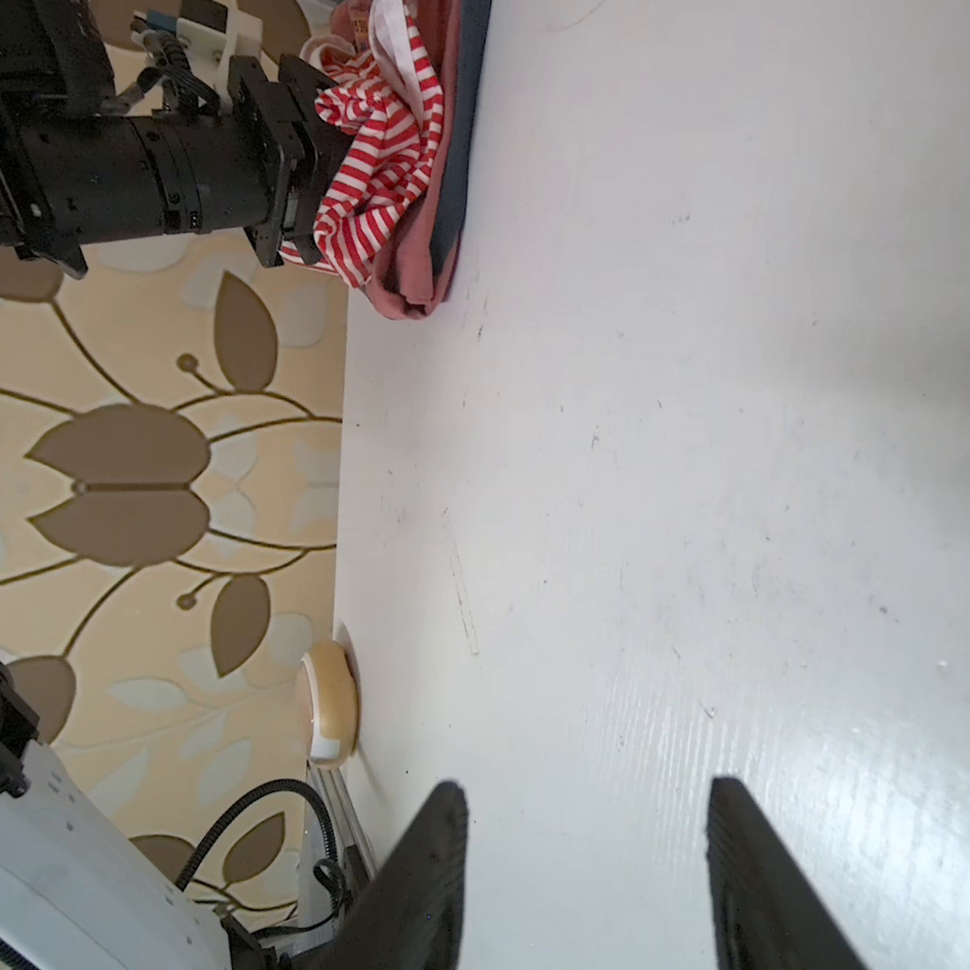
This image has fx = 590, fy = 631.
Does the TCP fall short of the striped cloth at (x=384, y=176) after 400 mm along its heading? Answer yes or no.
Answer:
No.
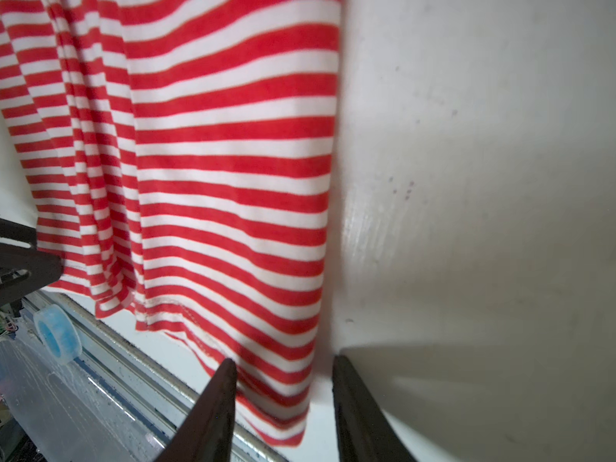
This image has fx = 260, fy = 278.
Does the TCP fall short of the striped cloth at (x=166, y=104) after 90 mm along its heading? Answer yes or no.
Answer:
No.
